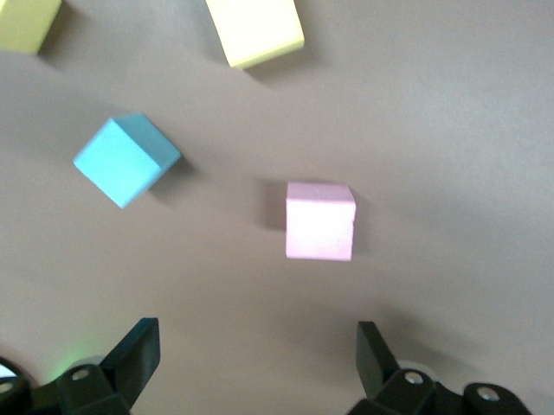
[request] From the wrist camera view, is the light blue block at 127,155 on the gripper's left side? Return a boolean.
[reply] true
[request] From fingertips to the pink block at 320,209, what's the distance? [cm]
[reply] around 16.8 cm
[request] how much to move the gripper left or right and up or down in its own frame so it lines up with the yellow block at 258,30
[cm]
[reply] 0.7 cm left, 19.4 cm up
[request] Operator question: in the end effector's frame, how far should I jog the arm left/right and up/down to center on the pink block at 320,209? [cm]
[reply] 4.8 cm right, 5.0 cm up
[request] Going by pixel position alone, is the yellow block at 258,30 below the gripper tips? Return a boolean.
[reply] false
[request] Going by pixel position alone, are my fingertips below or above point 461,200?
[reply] below
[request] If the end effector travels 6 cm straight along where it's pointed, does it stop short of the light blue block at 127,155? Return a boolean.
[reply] true
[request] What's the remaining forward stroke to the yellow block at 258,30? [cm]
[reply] around 11.4 cm
